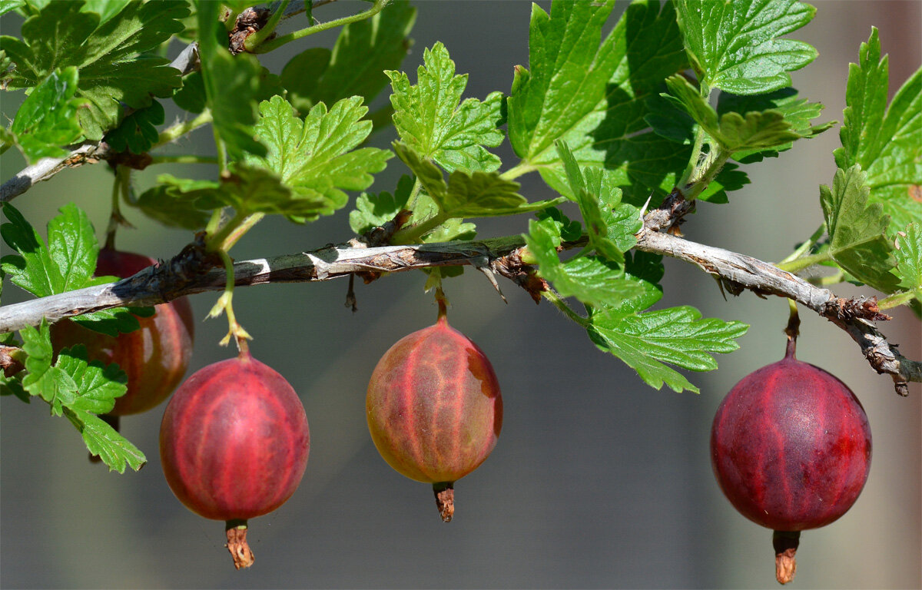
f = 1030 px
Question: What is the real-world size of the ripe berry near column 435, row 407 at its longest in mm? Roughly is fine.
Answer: 27

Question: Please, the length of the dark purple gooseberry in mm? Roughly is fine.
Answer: 29

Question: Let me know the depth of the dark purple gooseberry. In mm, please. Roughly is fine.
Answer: 124

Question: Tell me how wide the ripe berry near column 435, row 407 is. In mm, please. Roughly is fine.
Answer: 16

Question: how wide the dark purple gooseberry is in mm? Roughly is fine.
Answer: 19

